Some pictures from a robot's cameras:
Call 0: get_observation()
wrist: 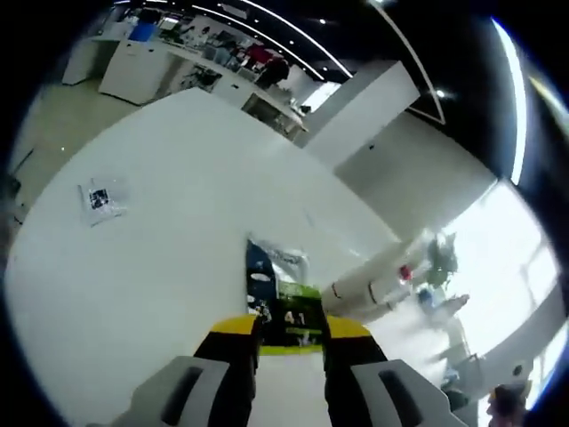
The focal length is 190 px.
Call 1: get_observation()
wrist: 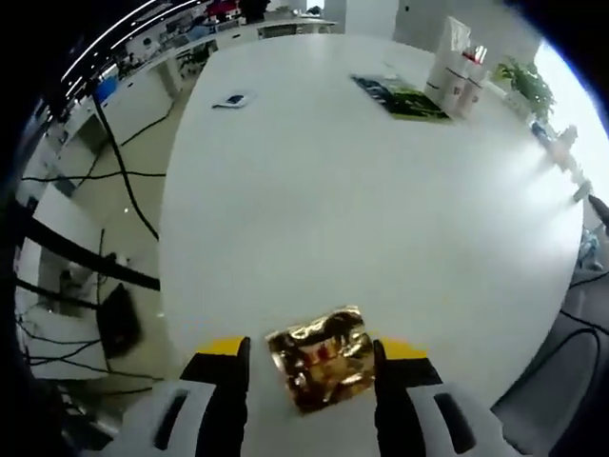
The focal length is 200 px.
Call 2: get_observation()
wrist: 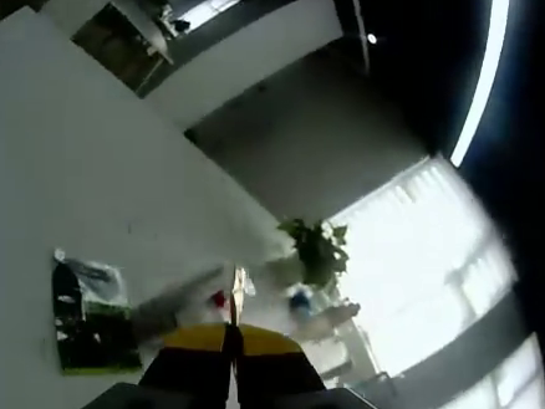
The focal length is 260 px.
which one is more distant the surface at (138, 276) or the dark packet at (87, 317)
the surface at (138, 276)
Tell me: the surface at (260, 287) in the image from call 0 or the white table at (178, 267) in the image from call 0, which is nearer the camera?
the white table at (178, 267) in the image from call 0
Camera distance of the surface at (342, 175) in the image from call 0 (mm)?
about 3285 mm
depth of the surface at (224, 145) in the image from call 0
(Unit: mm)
about 365 mm
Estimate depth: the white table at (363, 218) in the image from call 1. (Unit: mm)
about 152 mm
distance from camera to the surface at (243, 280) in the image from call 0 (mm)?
about 203 mm
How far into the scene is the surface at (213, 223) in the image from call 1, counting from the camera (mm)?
about 150 mm
